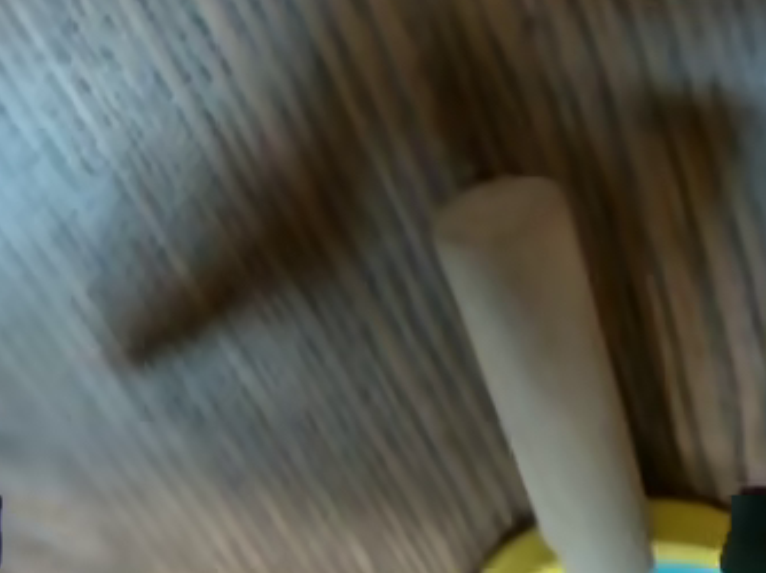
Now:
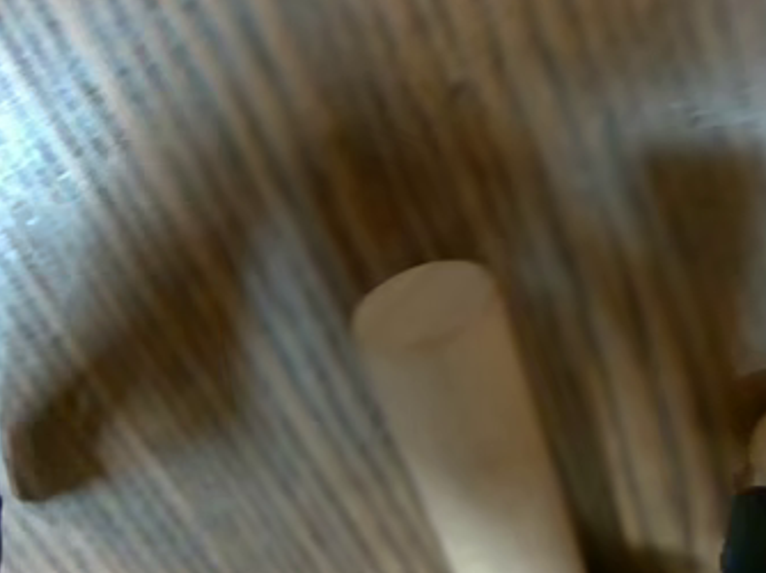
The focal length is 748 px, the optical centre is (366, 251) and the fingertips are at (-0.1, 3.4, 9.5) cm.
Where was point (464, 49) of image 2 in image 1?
out of view
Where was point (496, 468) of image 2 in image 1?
[558, 358]
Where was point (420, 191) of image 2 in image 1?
[496, 114]
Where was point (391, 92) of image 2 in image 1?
[470, 23]
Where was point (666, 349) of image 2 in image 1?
[721, 265]
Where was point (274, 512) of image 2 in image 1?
[351, 415]
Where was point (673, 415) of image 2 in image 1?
[726, 327]
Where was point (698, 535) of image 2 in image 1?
[746, 439]
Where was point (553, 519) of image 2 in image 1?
[611, 414]
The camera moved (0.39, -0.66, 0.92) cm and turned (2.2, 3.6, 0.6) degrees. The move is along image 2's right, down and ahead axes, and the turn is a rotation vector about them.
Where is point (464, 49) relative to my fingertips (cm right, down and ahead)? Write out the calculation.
In image 1: out of view, so can't triangulate
Depth: about 7.7 cm
Right of the camera = (x - centre x) * depth / focal length = (464 - 366) * 7.7 / 748 = 1.0 cm
Down from the camera = (y - centre y) * depth / focal length = (49 - 251) * 7.7 / 748 = -2.1 cm
Offset = (right, down, depth) - fingertips = (1.0, -2.1, 7.7) - (-0.1, 3.4, 9.5) = (1.1, -5.5, -1.8) cm
Between the fingers? no
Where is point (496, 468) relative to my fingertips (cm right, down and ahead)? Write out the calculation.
In image 1: (558, 358)
Lens distortion: small
Corrected for the turn = (558, 358) rotated by (-2.2, -3.6, -0.6) degrees = (511, 384)
Parallax in y = 384 - 468 = -84 px
Pixels from centre = 384 - 251 = 133 px
Depth = (focal length * move down - pixels from centre * move ahead) / parallax = (748 * (-0.66) - 133 * 0.92) / (-84) = (-493.68 - 122.36) / (-84) = -616.04 / (-84) = 7.3 cm
Right of the camera = (x - centre x) * depth / focal length = (496 - 366) * 7.3 / 748 = 1.3 cm
Down from the camera = (y - centre y) * depth / focal length = (468 - 251) * 7.3 / 748 = 2.1 cm
Offset = (right, down, depth) - fingertips = (1.3, 2.1, 7.3) - (-0.1, 3.4, 9.5) = (1.4, -1.3, -2.2) cm
Between the fingers? no
